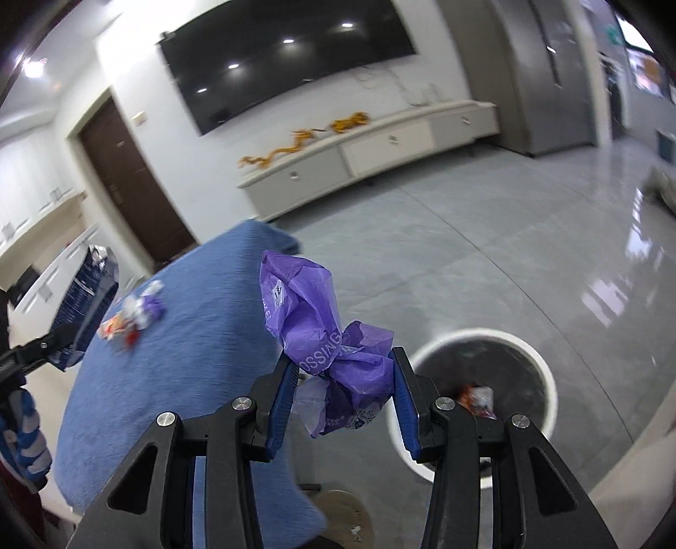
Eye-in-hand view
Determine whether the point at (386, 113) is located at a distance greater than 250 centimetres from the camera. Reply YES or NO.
NO
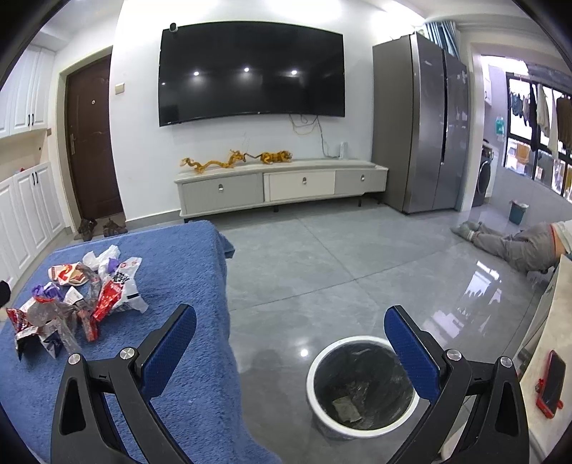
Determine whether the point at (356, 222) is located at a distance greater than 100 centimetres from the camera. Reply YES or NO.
YES
